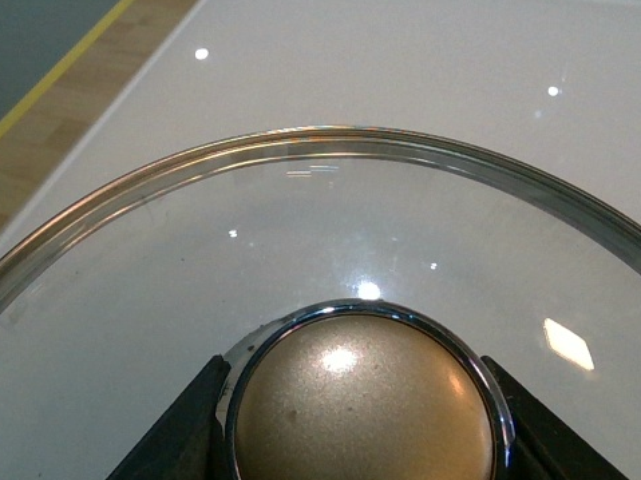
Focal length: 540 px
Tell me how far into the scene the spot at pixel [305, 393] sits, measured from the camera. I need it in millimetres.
roughly 80 mm
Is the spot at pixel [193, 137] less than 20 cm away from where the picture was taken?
no
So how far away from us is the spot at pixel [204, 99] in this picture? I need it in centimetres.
roughly 39 cm
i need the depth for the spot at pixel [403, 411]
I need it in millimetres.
roughly 79 mm
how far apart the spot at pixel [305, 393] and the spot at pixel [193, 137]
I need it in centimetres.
roughly 31 cm
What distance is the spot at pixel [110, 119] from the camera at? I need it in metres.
roughly 0.38 m
